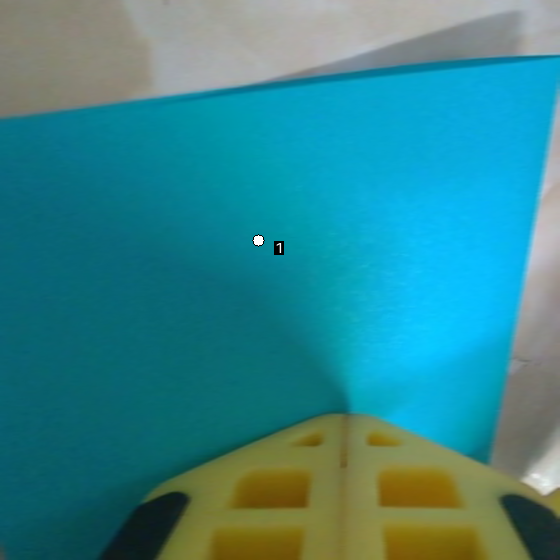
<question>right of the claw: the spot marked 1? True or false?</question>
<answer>false</answer>
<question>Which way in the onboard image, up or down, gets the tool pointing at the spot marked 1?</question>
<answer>up</answer>
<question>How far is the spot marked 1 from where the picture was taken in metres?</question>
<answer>0.067</answer>
